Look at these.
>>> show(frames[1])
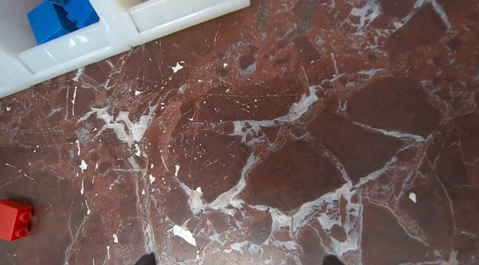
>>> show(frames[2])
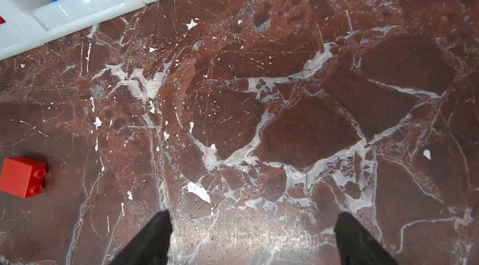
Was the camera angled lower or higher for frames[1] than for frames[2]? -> higher
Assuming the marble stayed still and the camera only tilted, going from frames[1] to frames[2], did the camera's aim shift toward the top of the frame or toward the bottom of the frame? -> toward the bottom of the frame
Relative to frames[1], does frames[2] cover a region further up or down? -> down
